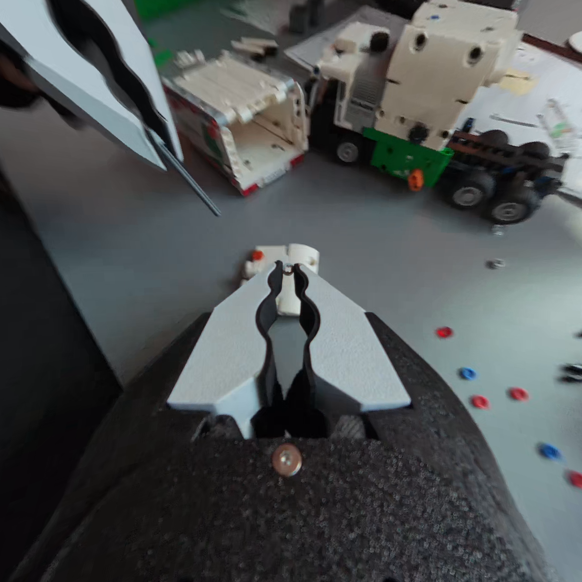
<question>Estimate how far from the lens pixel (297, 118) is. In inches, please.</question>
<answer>From the lens, pixel (297, 118) is about 8.1 in away.</answer>
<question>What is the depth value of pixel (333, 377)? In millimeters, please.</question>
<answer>The distance from the camera to pixel (333, 377) is 70 mm.</answer>
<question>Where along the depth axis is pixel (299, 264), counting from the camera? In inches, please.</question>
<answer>Along the camera's viewing axis, pixel (299, 264) is 5.4 in out.</answer>
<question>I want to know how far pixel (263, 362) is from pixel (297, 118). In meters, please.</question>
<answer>Taking depth into account, pixel (263, 362) and pixel (297, 118) are 0.212 m apart.</answer>
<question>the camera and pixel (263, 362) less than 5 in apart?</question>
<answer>yes</answer>
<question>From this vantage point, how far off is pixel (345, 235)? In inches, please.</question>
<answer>The camera is separated from pixel (345, 235) by 8.2 in.</answer>
